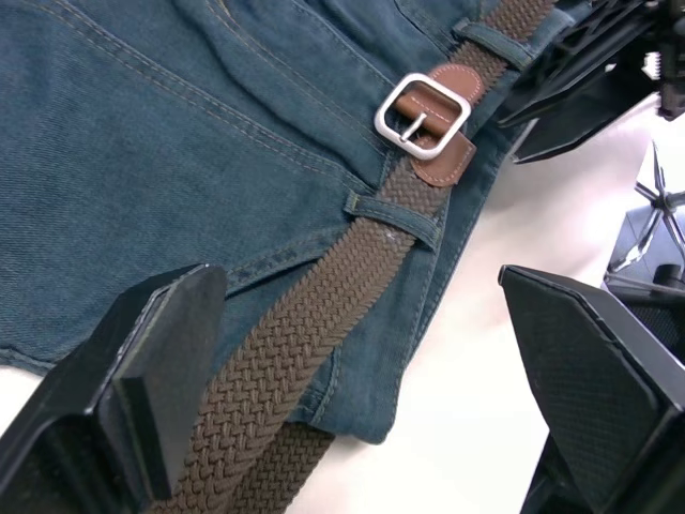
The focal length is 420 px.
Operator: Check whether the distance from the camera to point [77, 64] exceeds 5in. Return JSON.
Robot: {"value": true}
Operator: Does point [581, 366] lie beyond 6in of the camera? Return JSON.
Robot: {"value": false}
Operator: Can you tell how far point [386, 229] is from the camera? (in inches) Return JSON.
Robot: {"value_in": 8.0}
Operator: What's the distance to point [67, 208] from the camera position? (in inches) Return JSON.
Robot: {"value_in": 7.0}
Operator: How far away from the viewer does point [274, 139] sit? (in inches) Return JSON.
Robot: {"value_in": 8.4}
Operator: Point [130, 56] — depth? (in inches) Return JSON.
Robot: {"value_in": 7.8}
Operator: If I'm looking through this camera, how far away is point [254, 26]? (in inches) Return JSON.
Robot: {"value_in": 8.6}
